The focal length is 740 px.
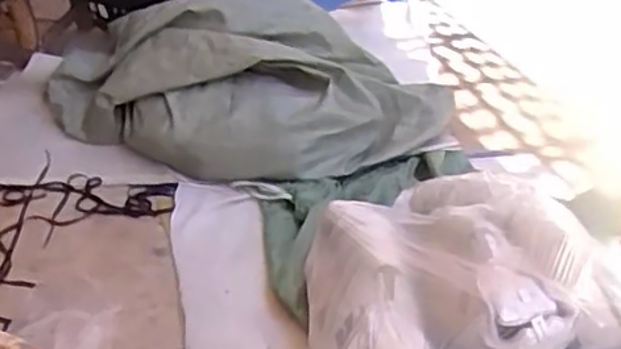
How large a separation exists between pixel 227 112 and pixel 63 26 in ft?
3.19

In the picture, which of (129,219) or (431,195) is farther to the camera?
(129,219)

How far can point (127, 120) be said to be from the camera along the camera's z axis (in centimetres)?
153.8

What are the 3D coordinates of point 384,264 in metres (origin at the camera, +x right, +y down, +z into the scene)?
(0.099, 0.118, 0.980)

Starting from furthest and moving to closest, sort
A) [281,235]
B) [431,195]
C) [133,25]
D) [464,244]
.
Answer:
1. [133,25]
2. [281,235]
3. [431,195]
4. [464,244]

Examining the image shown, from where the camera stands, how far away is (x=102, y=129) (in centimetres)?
158.4

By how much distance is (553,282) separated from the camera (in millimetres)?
915

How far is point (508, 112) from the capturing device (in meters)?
1.77

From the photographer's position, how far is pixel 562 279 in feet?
3.06

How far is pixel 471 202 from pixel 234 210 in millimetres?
487

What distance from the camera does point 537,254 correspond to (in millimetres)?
967

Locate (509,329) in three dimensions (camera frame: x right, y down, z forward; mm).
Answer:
(243, 190, 890)

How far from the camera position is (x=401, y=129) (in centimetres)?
153.1

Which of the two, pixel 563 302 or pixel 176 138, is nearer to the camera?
pixel 563 302

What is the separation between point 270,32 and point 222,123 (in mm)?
251

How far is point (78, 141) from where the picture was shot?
63.57 inches

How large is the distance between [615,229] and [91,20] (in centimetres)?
156.6

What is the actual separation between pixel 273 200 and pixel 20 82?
75.1 cm

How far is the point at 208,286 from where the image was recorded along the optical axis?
1.23 m

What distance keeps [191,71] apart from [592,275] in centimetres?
87.0

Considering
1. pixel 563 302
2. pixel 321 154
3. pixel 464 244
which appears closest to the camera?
pixel 563 302

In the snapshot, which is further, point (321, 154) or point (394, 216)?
point (321, 154)

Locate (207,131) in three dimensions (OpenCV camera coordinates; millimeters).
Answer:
(-197, -86, 1477)
